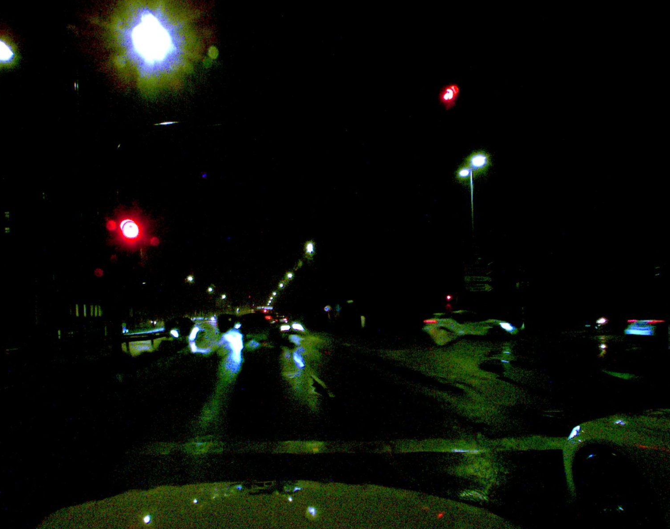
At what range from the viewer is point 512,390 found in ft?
29.8

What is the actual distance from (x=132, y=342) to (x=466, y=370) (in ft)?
40.6

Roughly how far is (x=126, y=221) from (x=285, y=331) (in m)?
14.7

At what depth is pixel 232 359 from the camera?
48.6 ft

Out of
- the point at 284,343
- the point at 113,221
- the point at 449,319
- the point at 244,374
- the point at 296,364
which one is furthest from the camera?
the point at 449,319

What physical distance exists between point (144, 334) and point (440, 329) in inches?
614

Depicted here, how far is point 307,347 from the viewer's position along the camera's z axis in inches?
795

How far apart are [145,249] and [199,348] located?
9410 mm

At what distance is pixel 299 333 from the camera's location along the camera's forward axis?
22.6 meters

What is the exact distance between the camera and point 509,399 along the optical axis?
26.9 ft

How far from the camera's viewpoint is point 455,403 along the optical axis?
7727 millimetres

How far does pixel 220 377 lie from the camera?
35.0 ft

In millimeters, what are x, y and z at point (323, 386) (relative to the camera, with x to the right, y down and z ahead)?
(-260, 2658, 9374)

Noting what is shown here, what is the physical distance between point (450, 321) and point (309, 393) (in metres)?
17.3

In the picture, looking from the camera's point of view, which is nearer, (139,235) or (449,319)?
(139,235)

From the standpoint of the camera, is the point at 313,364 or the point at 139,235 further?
the point at 313,364

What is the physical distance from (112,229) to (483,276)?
23481 mm

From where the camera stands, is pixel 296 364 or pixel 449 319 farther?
pixel 449 319

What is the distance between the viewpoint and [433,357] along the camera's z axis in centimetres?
1566

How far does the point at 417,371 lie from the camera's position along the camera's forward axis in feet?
39.3

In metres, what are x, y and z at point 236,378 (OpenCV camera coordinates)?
(-2.48, 2.84, 10.43)

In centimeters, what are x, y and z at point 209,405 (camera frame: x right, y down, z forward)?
(-221, 245, 718)

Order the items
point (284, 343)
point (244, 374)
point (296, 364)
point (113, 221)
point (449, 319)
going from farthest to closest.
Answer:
point (449, 319) → point (284, 343) → point (296, 364) → point (244, 374) → point (113, 221)
